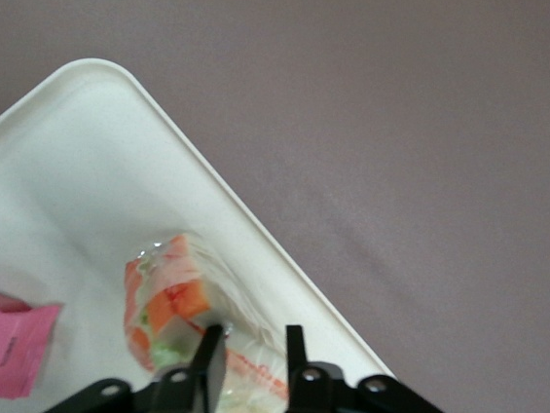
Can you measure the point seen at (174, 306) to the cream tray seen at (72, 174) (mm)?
roughly 149 mm

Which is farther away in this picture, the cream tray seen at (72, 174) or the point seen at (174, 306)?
The cream tray, it's more distant.

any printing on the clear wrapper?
Yes, there's a line of orange-red printing on its lower part, too blurry to read.

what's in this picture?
A black gripper over a pale tray that holds a clear-wrapped item with orange and green colours and a pink packet, on a grey-brown surface.

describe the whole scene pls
An off-white tray with rounded corners sits on a plain grey-brown surface, filling the lower left of the view. Inside it are a see-through wrapped item showing orange, white and green, and a pink packet cut off by the left edge. Two black gripper fingers poke in from the bottom.

